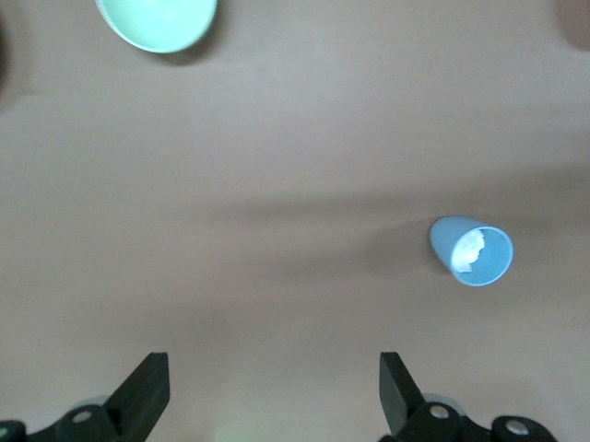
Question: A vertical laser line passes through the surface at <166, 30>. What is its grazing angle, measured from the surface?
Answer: 70°

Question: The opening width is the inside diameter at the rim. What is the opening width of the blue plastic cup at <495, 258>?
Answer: 76 millimeters

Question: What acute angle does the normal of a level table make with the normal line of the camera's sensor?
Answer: 16°

